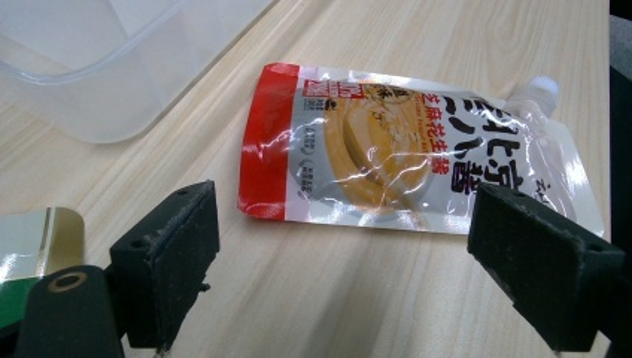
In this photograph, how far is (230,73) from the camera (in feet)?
0.599

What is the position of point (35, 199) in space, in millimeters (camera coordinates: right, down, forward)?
(-121, 8, 138)

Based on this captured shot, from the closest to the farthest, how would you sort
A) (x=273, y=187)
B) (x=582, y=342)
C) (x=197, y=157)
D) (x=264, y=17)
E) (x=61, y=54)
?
(x=582, y=342)
(x=273, y=187)
(x=197, y=157)
(x=61, y=54)
(x=264, y=17)

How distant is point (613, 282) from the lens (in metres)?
0.062

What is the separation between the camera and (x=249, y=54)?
0.191m

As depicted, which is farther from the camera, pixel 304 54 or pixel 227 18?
pixel 304 54

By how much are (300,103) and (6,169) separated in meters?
0.134

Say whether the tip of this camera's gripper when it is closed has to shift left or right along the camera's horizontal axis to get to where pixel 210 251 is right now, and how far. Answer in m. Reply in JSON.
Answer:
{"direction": "left", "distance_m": 0.039}

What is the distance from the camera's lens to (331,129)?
0.143 metres

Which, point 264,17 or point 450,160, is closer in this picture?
point 450,160

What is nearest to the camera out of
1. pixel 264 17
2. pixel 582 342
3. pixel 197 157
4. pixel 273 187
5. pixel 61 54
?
pixel 582 342

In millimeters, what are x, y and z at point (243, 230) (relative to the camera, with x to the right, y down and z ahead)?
(-31, 22, 139)

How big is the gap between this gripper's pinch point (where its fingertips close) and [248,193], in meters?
0.042

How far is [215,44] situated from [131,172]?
7.7 cm

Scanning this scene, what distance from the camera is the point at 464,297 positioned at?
13.3 centimetres

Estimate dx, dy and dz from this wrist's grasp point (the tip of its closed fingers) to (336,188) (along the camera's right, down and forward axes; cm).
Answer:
(-0.1, -0.4, 2.3)

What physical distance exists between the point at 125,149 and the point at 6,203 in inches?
1.97

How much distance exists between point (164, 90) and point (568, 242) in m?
0.156

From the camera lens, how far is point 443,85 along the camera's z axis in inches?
7.15

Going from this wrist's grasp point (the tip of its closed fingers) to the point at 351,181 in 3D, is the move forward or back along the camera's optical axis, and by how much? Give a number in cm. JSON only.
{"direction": "forward", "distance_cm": 2.4}

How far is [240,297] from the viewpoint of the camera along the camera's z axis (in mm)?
126

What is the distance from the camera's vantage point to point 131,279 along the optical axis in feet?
0.205

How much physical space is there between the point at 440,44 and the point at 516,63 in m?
0.051

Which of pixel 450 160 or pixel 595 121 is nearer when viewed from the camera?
pixel 450 160

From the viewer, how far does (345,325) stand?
12.4 centimetres

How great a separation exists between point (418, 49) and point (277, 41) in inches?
3.51

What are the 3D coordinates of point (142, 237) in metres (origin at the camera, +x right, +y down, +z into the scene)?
(-0.035, 0.012, 0.066)
